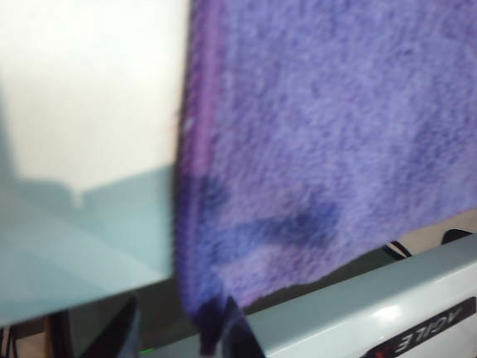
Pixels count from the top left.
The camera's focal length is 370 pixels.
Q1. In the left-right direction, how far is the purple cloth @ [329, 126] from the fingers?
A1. Right by 1.3 inches.

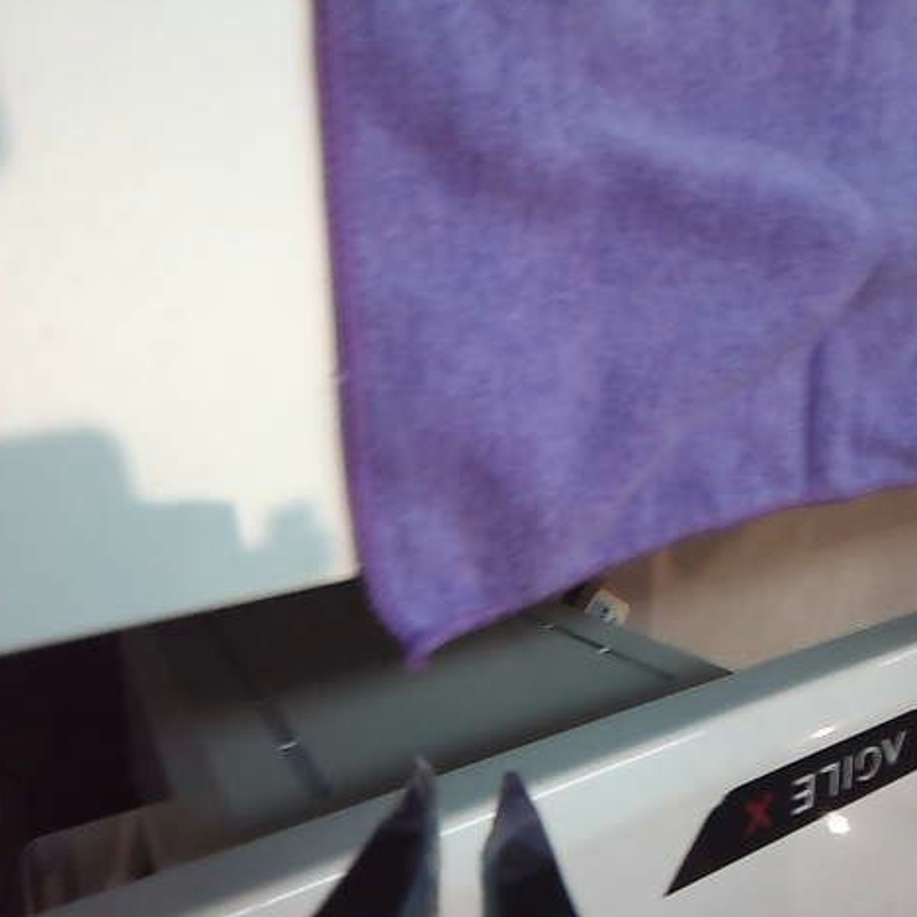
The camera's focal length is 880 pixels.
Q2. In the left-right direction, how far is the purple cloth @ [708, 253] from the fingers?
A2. Right by 1.8 inches.

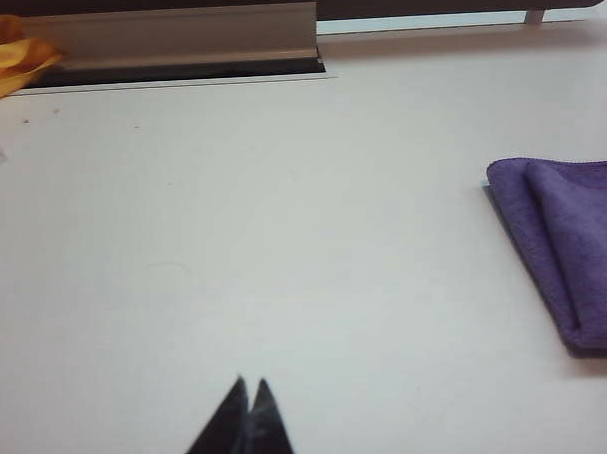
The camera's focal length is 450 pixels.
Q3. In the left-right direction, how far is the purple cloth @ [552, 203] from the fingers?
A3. Right by 6.5 inches.

